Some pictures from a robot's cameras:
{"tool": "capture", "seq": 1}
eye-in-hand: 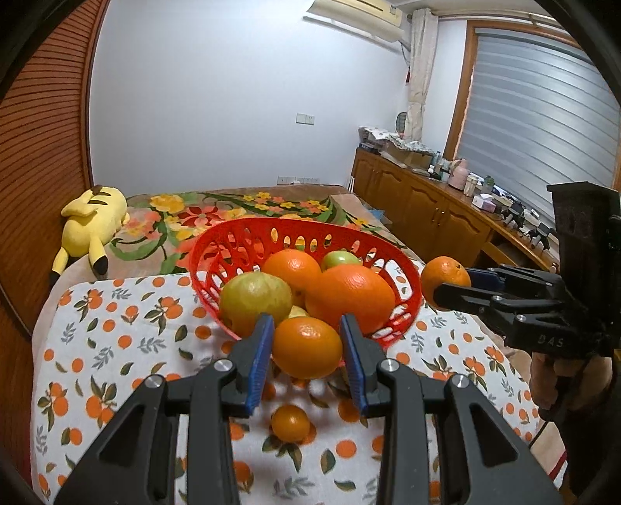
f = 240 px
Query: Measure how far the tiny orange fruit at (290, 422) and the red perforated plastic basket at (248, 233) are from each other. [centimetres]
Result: 23.9 centimetres
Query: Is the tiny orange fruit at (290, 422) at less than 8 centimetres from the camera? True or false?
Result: false
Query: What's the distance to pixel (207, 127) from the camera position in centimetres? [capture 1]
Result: 159.1 centimetres
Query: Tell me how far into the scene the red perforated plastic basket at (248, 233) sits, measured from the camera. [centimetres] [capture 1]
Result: 31.9 centimetres
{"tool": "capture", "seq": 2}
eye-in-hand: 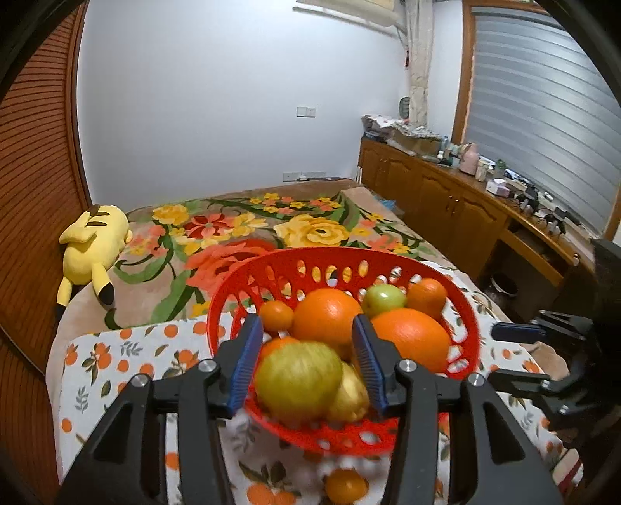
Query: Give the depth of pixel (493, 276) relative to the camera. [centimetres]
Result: 126.7 centimetres
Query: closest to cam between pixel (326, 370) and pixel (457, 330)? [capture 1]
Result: pixel (326, 370)
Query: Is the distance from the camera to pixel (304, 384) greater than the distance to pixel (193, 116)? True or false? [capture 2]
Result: false
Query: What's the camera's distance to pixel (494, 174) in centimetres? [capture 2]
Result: 120.4 centimetres
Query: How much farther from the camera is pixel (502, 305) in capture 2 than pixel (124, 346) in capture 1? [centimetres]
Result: 91.7 centimetres
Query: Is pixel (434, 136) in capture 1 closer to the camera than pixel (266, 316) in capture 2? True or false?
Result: false
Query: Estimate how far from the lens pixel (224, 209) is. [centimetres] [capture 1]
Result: 112.1 centimetres
